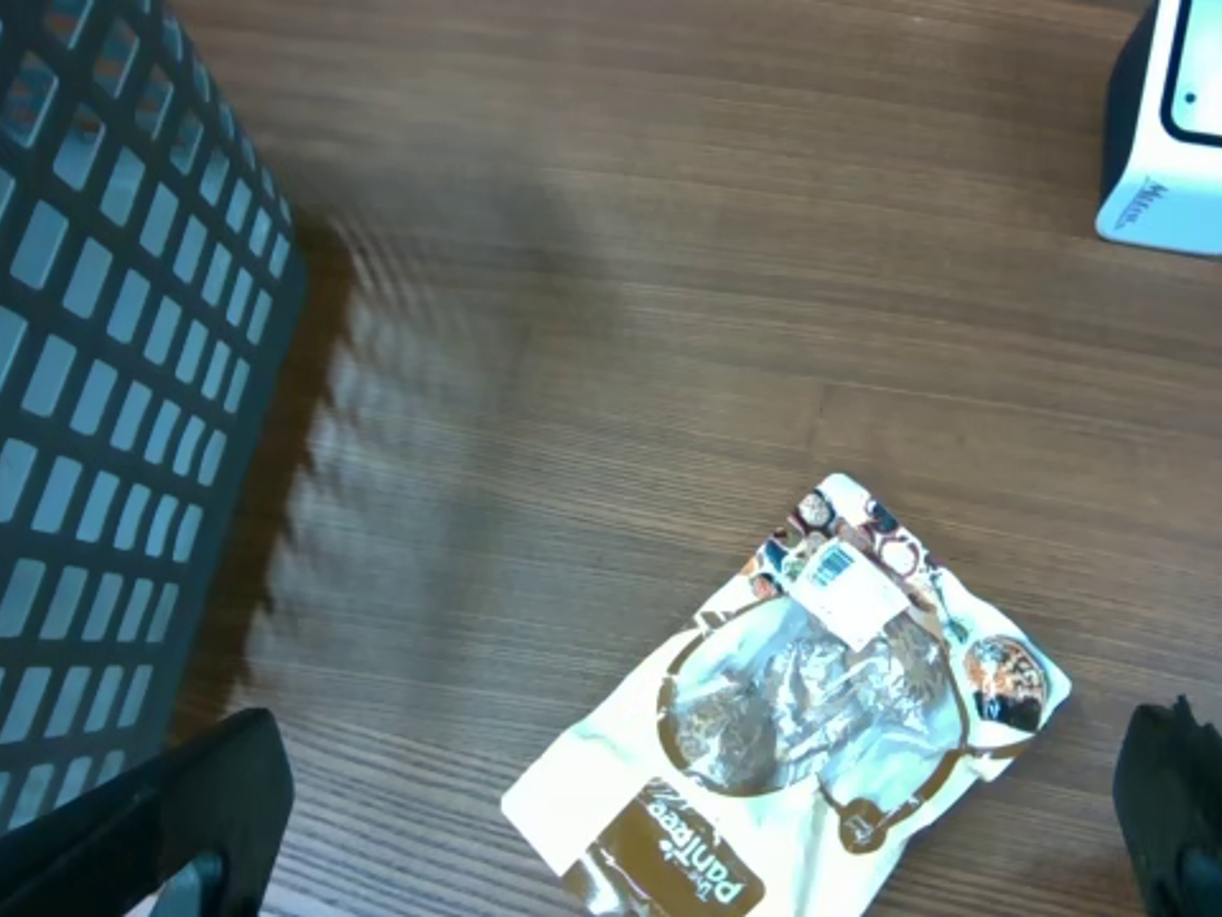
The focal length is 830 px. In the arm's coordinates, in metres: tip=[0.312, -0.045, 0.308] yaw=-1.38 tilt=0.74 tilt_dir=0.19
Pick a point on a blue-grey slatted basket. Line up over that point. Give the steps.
Blue-grey slatted basket: at (98, 271)
Where the gripper would land: (702, 712)
Error right in the picture ≈ -0.210 m
Error up in the picture ≈ 0.146 m
Picture right, in the arm's axes = (cos(yaw), sin(yaw)) = (cos(-1.38), sin(-1.38)) = (0.190, -0.982)
Picture up, in the arm's axes = (-sin(yaw), cos(yaw)) = (0.982, 0.190)
Move = error right × picture right + error up × picture up = -0.210 × (0.190, -0.982) + 0.146 × (0.982, 0.190) = (0.103, 0.234) m
New position = tip + move = (0.312, -0.045) + (0.103, 0.234) = (0.415, 0.189) m
Length of the move = √(0.103² + 0.234²) = 0.256 m
Already lined up (within 0.02 m)? 0.256 ≥ 0.02, so no
